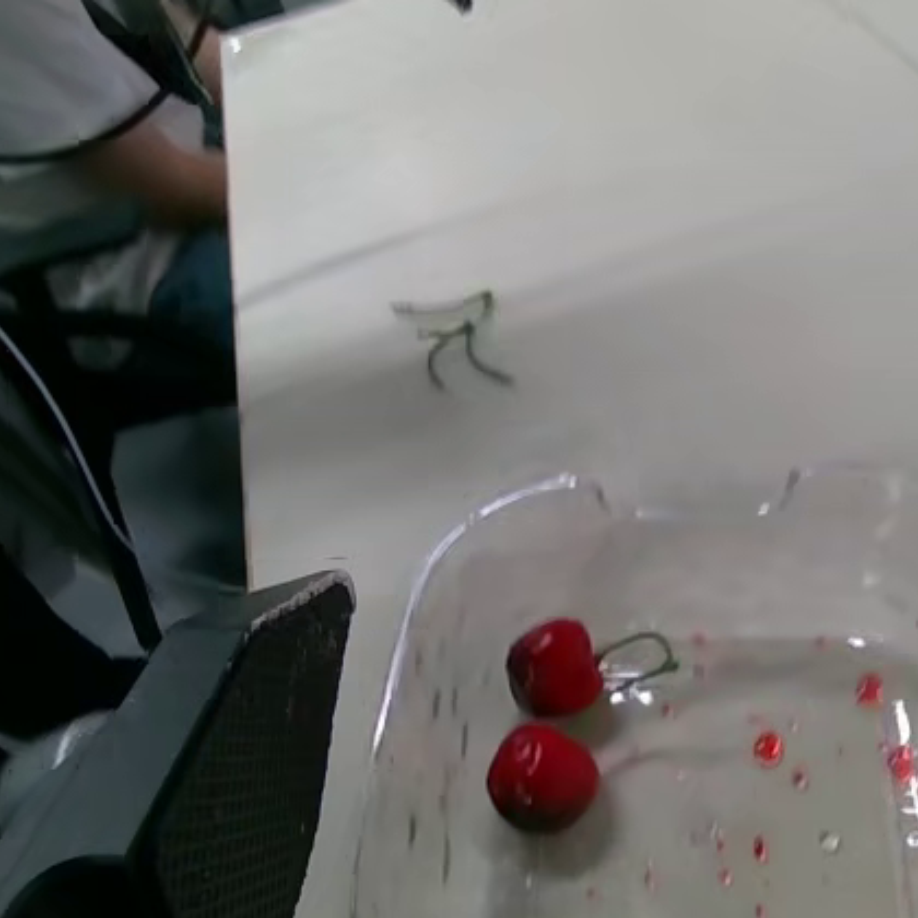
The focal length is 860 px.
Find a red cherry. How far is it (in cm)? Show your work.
Pixel: (540, 781)
Edge pixels: (497, 755), (587, 809)
Size in pixels = sqrt((587 - 497)**2 + (809 - 755)**2) = 105 px
Real size ~ 3.1 cm
Depth = focal length * real size / size in pixels = 860 * 3.1 / 105 = 25.4 cm
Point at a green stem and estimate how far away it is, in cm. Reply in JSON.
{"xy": [648, 634], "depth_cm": 28.9}
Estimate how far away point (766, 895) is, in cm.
24.1
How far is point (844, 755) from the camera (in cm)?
25.9
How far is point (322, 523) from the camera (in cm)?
35.6
